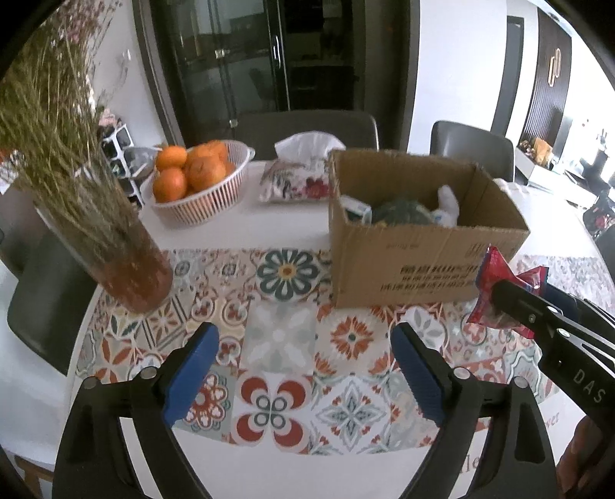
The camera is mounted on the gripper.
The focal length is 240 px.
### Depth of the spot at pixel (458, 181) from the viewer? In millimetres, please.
About 290 millimetres from the camera.

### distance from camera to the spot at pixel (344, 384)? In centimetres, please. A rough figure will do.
It's about 25 centimetres away.

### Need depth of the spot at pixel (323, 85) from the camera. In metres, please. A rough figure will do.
It's 1.22 metres away.

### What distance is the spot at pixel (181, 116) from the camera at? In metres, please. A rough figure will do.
Its depth is about 1.24 metres.

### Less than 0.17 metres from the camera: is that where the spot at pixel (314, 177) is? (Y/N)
N.

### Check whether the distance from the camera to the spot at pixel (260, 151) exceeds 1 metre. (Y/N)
N.

